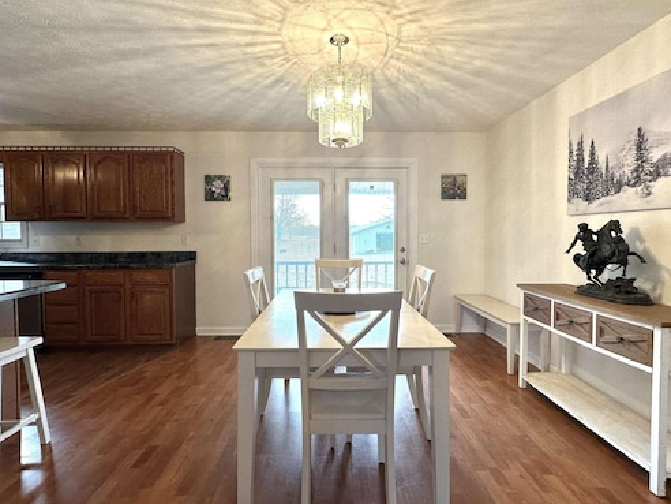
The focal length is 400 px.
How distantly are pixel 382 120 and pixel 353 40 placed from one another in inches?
68.9

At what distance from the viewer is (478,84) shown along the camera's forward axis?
3052mm

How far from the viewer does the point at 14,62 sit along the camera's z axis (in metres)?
2.65

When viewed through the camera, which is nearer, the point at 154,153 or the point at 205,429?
the point at 205,429

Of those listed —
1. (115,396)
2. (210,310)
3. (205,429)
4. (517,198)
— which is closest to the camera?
(205,429)

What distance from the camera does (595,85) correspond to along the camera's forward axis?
268cm

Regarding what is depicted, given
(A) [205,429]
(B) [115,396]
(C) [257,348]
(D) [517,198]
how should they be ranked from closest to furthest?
(C) [257,348], (A) [205,429], (B) [115,396], (D) [517,198]

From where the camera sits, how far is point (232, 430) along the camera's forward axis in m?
2.40

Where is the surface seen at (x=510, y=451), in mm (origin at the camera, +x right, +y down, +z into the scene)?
(946, 1073, 2159)

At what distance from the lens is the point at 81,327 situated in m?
4.01

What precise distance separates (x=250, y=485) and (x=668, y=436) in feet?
7.09

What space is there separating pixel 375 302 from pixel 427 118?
3051mm

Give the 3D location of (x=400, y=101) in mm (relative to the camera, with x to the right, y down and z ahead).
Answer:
(570, -1323, 3450)

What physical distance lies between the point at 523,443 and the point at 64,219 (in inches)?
182

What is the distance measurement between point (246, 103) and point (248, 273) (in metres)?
1.78

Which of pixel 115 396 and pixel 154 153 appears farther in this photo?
pixel 154 153

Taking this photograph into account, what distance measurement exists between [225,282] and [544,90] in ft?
12.1

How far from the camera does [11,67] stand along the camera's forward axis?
2742 millimetres

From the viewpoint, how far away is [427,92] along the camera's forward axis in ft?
10.6

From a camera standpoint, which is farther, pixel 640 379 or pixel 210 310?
pixel 210 310

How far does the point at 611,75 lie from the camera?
8.26 feet

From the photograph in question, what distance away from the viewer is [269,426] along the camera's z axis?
8.10 ft

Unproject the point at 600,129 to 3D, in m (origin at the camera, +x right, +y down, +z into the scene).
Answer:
(1.76, -0.82, 2.61)
